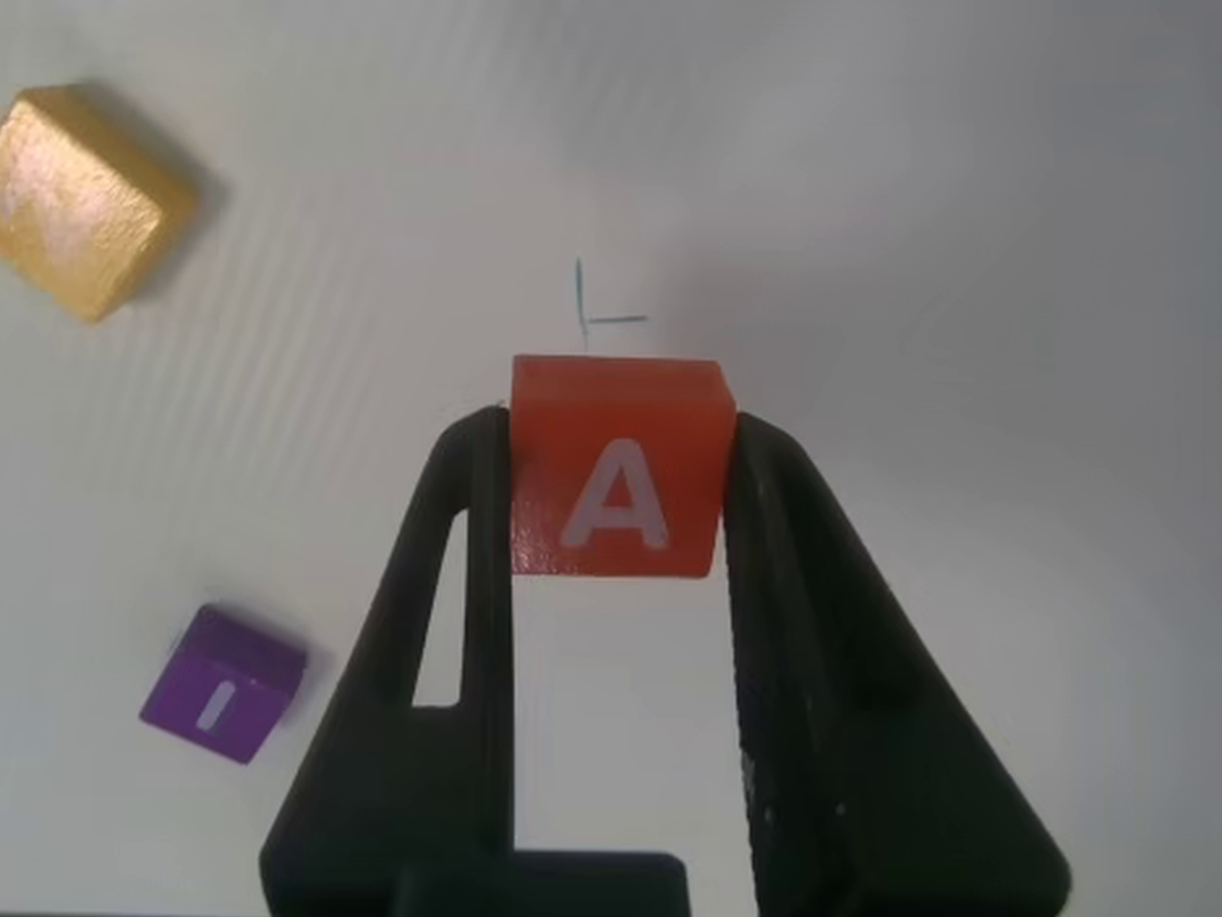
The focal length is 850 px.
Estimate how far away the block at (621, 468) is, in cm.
12.7
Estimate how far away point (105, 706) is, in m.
0.223
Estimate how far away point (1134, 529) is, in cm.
20.0
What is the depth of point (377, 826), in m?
0.067
